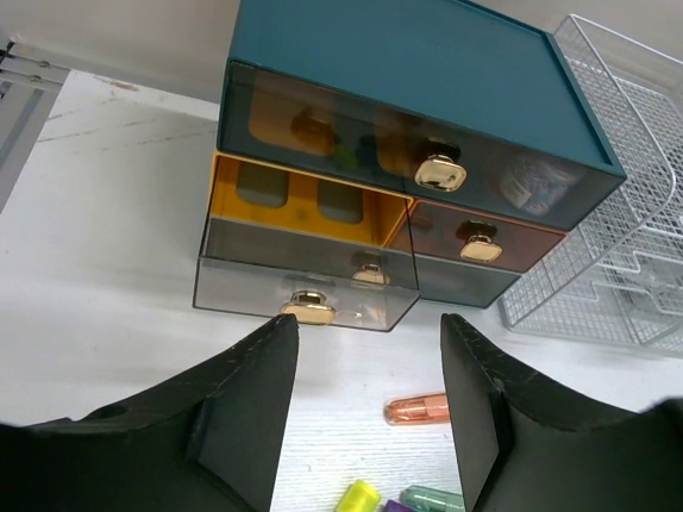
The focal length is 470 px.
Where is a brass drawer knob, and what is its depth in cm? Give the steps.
Pixel: (311, 307)
Endpoints: (287, 303), (335, 311)
Apparent span = √((335 - 287)² + (311 - 303)²) = 49 px
Real span ≈ 3.4 cm
Depth = focal length × real span / apparent span = 470 × 3.4 / 49 = 32.6 cm
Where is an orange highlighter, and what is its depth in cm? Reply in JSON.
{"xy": [430, 409], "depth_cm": 45.0}
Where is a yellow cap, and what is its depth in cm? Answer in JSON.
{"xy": [358, 504], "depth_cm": 37.3}
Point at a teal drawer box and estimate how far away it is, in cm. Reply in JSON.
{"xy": [398, 86], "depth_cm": 33.8}
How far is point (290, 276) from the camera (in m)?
0.318
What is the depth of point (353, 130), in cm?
33.7
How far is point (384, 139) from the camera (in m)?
0.345
